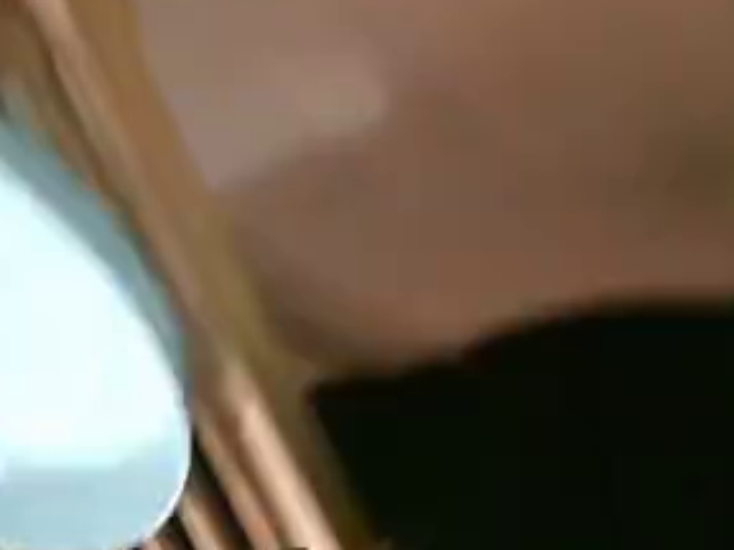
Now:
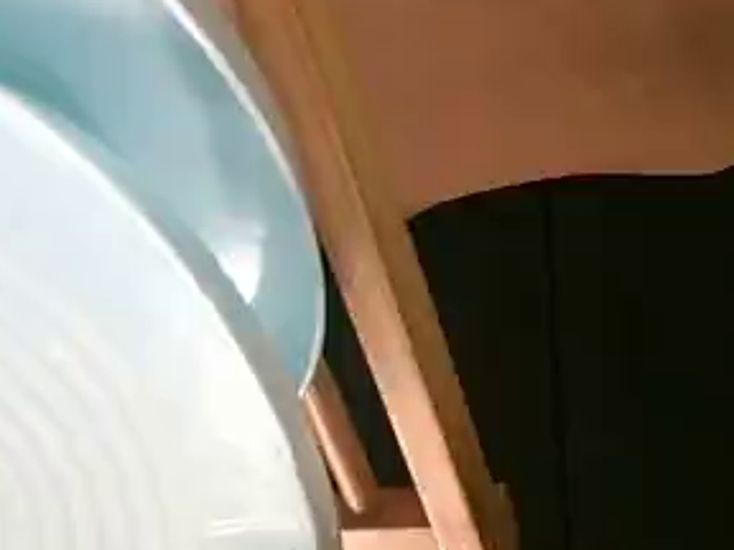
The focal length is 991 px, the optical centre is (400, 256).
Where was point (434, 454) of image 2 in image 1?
[304, 520]
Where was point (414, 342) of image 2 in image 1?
[278, 432]
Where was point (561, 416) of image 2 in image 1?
[597, 545]
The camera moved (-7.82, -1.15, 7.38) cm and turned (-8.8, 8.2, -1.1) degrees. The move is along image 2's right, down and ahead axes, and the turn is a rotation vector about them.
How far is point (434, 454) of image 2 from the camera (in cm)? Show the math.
In image 1: (304, 520)
Lens distortion: small
With the camera's turn undone = (304, 520) rotated by (8.8, -8.2, 1.1) degrees = (159, 363)
Disparity in x = 159 - 434 = -275 px
Pixels from centre = 159 - 400 = -241 px
Depth = (focal length × move right - pixels from centre × move ahead) / disparity = (991 × (-7.82) - (-241) × 7.38) / (-275) = (-7749.62 - (-1778.58)) / (-275) = -5971.04 / (-275) = 21.7 cm
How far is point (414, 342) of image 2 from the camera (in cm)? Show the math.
In image 1: (278, 432)
Lens distortion: small
With the camera's turn undone = (278, 432) rotated by (8.8, -8.2, 1.1) degrees = (131, 277)
Disparity in x = 131 - 414 = -283 px
Pixels from centre = 131 - 400 = -269 px
Depth = (focal length × move right - pixels from centre × move ahead) / disparity = (991 × (-7.82) - (-269) × 7.38) / (-283) = (-7749.62 - (-1985.22)) / (-283) = -5764.4 / (-283) = 20.4 cm
